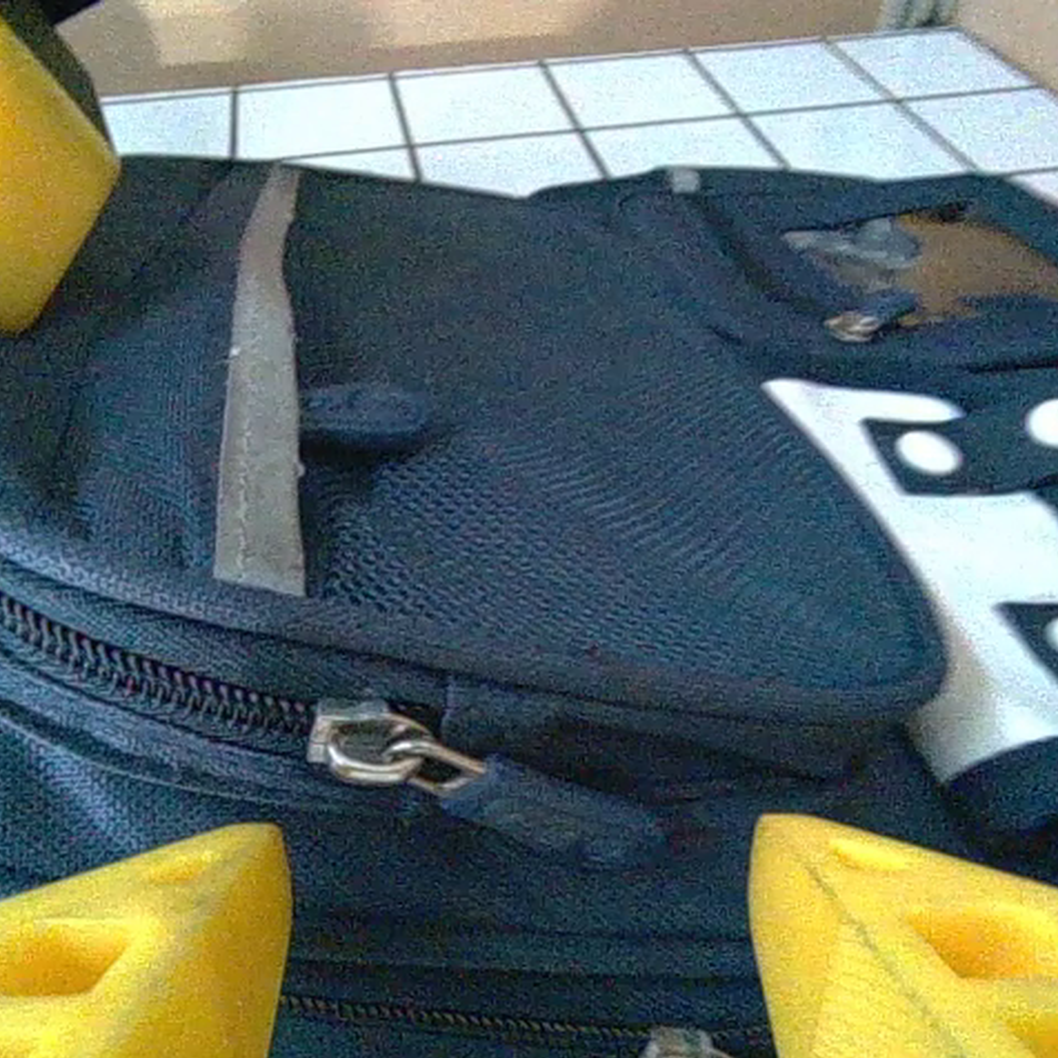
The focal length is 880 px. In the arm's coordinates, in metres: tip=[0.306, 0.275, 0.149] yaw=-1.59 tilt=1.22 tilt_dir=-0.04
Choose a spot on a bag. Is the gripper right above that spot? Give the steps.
Bag: pixel (14, 498)
Spot straight below the gripper: (505, 949)
Offset right in the picture: about -0.053 m
Offset up in the picture: about 0.028 m
Picture right, in the arm's axes = (cos(yaw), sin(yaw)) = (cos(-1.59), sin(-1.59)) = (-0.019, -1.000)
Picture up, in the arm's axes = (-sin(yaw), cos(yaw)) = (1.000, -0.019)
Move = offset right * picture right + offset up * picture up = -0.053 * (-0.019, -1.000) + 0.028 * (1.000, -0.019) = (0.029, 0.052) m
Target = tip + move = (0.306, 0.275) + (0.029, 0.052) = (0.335, 0.327) m
Distance to move = sqrt(0.029^2 + 0.052^2) = 0.060 m
Lined up (within 0.02 m)? 0.060 >= 0.02, so no
